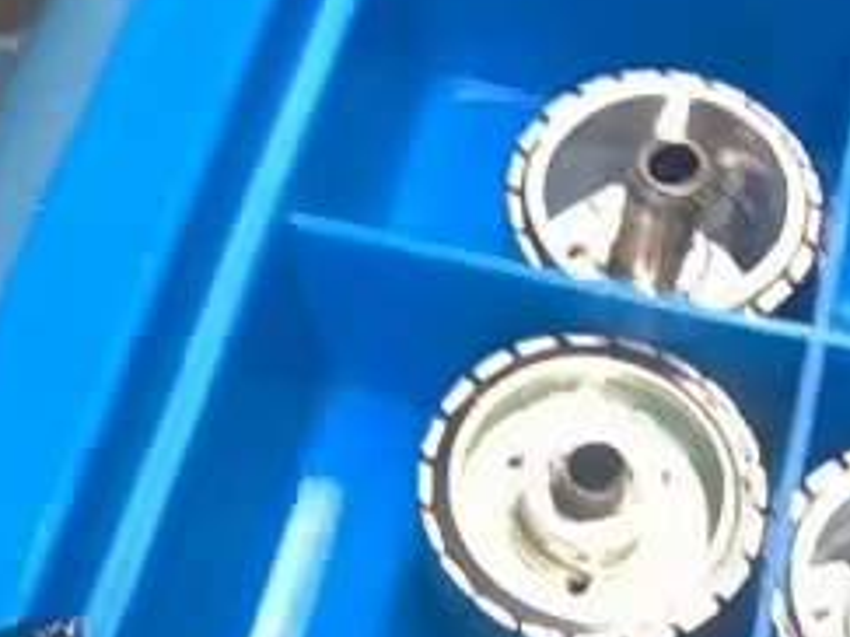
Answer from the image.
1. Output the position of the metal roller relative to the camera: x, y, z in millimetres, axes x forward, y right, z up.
(148, 22, 2)
